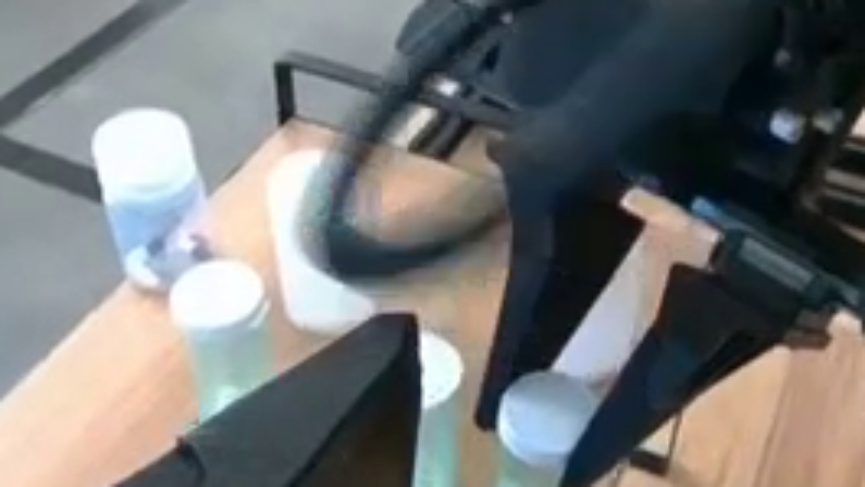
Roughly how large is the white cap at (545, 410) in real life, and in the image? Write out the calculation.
Actual span ≈ 2.5 cm
Edge pixels: (521, 459), (562, 378)
Apparent span = √((562 − 521)² + (459 − 378)²) = 91 px
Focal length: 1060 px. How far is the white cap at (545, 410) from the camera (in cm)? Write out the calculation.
Depth = focal length × actual span / apparent span = 1060 × 2.5 / 91 = 29.1 cm
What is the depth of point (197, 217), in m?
0.396
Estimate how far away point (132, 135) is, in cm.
37.0
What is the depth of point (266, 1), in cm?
249.7
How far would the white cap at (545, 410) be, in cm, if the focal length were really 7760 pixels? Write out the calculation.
Depth = focal length × actual span / apparent span = 7760 × 2.5 / 91 = 213.2 cm
